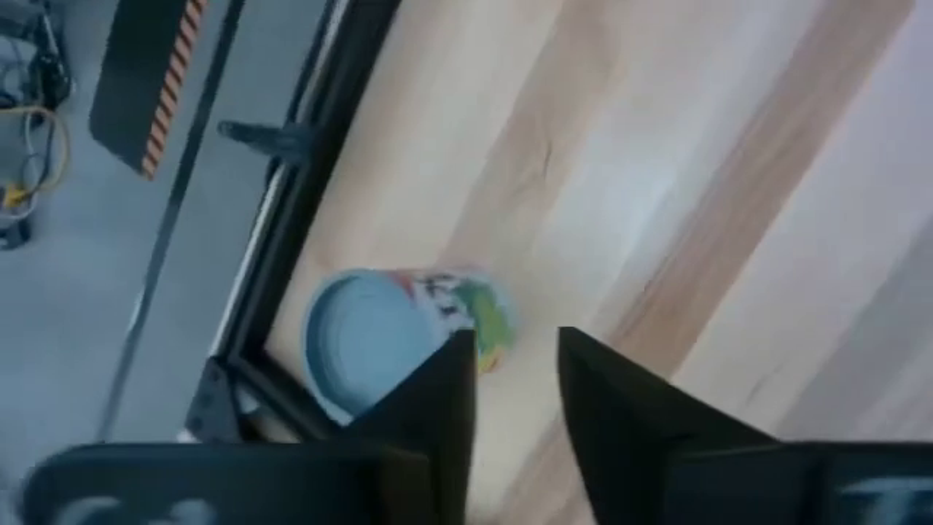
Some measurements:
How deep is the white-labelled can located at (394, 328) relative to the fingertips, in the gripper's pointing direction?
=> 6.6 cm
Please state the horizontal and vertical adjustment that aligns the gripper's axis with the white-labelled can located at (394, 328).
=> 4.0 cm left / 2.9 cm down
